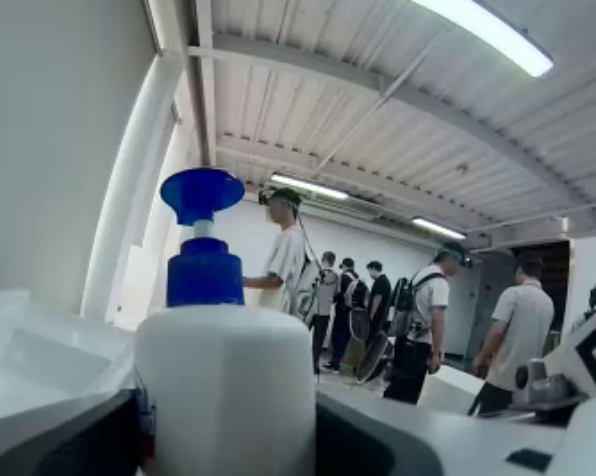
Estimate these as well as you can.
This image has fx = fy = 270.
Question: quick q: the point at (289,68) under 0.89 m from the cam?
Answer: no

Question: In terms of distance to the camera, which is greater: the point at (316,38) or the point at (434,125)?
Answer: the point at (434,125)

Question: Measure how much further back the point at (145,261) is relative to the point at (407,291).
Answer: 0.3 m

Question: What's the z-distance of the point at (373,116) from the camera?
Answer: 2.6 m

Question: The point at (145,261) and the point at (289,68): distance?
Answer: 2.1 m

